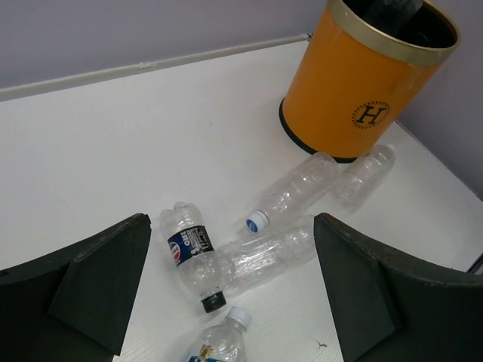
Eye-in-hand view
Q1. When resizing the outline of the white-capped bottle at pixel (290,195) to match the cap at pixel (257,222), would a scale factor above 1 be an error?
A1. yes

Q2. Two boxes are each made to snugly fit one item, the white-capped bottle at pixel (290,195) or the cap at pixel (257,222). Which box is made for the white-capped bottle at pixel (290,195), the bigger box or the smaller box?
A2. the bigger box

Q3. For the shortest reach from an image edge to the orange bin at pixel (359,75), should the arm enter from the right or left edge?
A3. right

